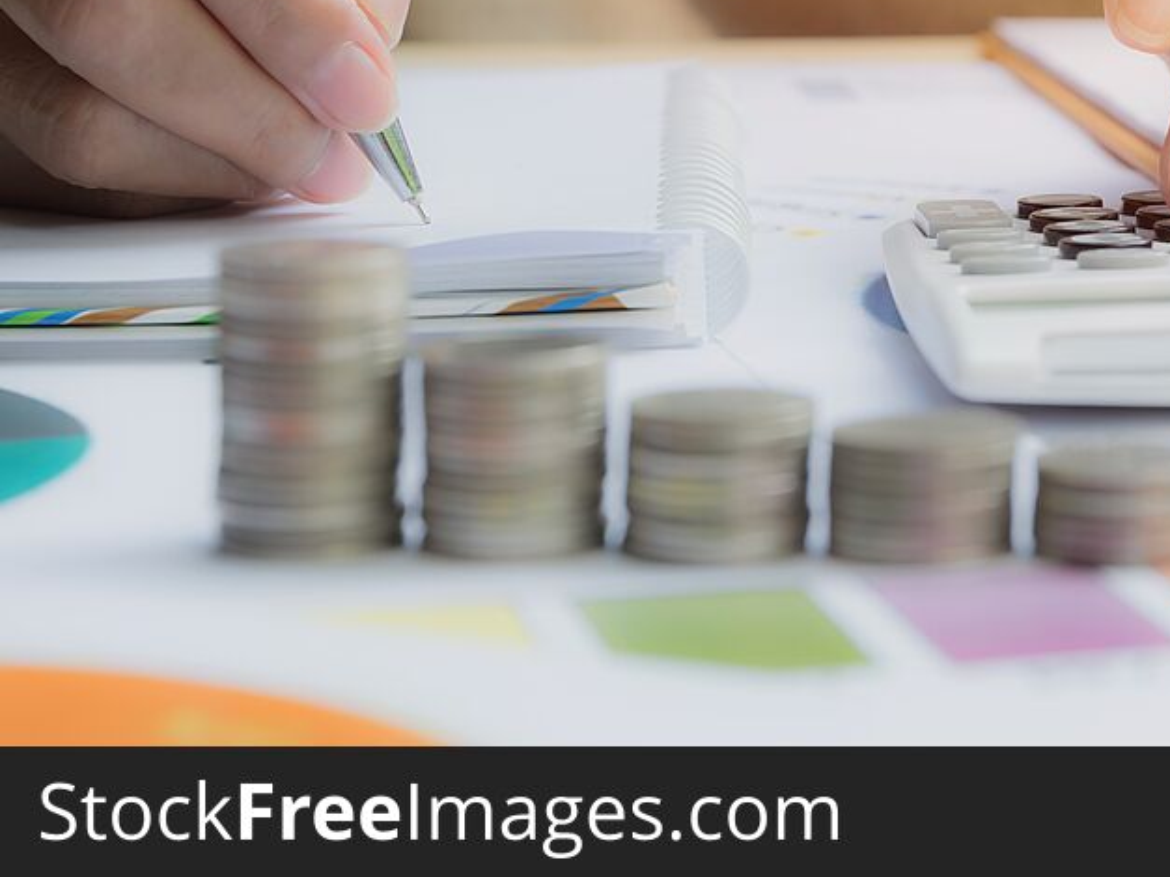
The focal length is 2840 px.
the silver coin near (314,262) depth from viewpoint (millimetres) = 381
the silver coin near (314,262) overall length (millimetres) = 25
